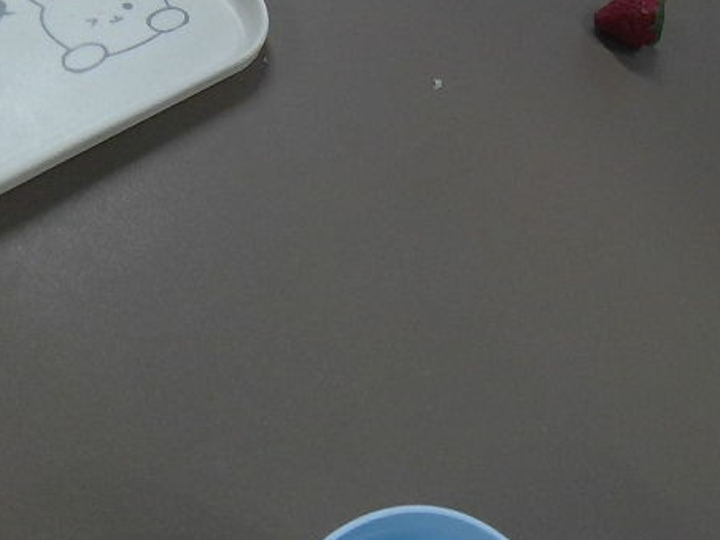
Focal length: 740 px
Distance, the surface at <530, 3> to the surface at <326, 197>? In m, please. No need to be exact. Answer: 0.18
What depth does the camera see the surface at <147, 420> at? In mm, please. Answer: 254
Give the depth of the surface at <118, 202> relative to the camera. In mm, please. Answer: 288
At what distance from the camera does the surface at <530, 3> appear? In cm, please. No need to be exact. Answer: 40
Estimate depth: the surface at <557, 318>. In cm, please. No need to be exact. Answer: 31
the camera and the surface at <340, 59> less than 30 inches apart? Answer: Yes
